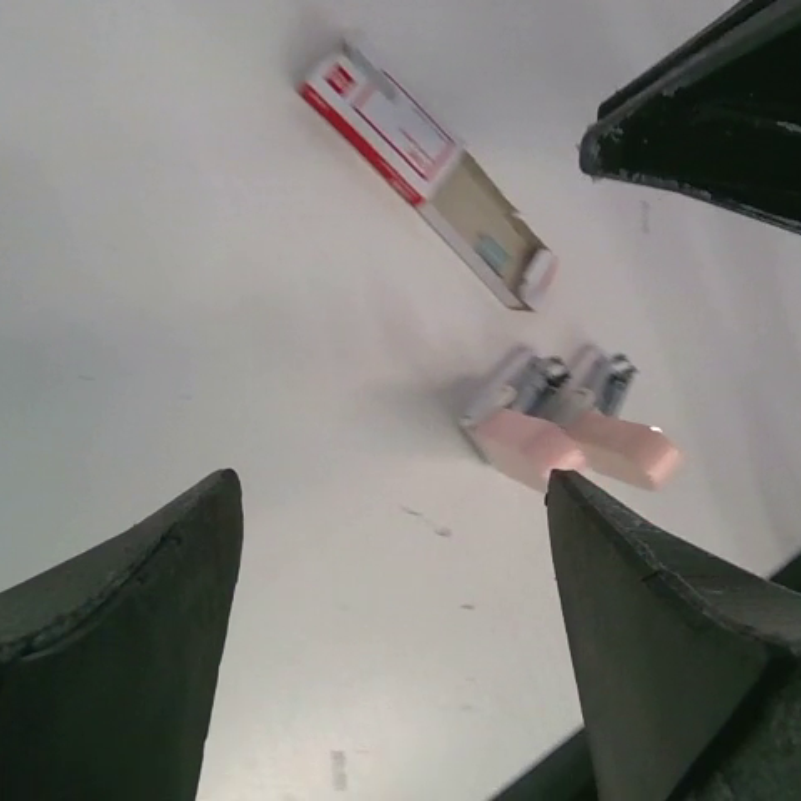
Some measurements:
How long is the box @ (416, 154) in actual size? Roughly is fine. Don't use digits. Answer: fourteen centimetres
